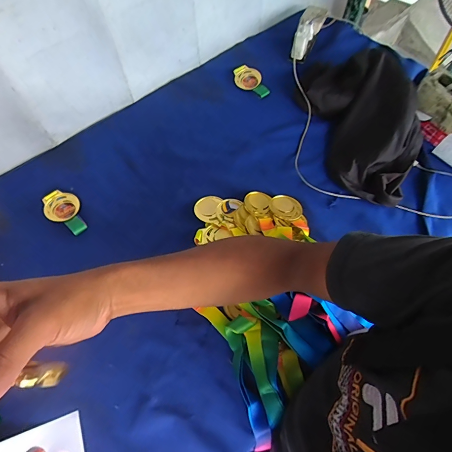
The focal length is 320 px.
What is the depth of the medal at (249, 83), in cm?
76.4
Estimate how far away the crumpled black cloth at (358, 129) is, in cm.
64.5
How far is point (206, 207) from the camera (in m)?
0.611
